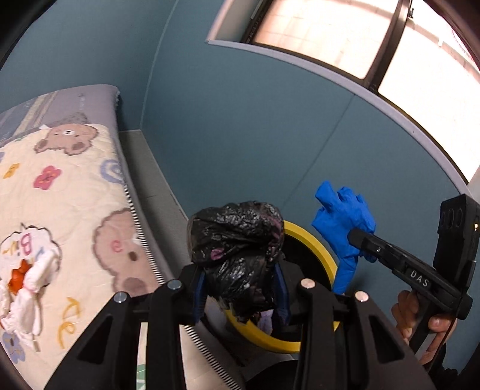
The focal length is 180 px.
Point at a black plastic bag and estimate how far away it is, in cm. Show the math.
Position in the image: (235, 241)
Edge pixels: (198, 265), (277, 259)
Span in the image = sqrt((277 - 198)**2 + (265 - 259)**2) = 79 px
Physical span ~ 3.9 cm
Distance = focal length * physical span / span in the image = 180 * 3.9 / 79 = 8.9 cm
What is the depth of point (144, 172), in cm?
109.2
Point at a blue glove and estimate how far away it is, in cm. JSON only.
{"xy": [344, 211], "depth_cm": 16.8}
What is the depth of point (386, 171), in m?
0.278
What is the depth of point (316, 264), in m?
0.380
